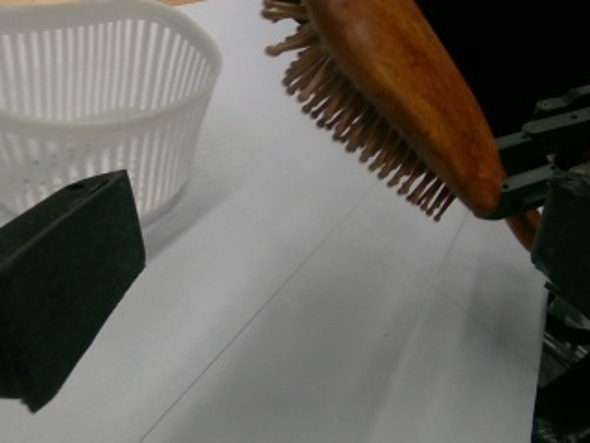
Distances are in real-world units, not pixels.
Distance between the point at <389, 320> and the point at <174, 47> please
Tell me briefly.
24.4 cm or so.
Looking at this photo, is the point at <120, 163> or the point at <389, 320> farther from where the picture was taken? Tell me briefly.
It's the point at <389, 320>.
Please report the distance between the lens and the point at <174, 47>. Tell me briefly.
27.1 cm or so.
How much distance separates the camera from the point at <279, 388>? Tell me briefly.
23.2 cm from the camera.
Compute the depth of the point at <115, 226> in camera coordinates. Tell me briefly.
It's 8.0 cm away.
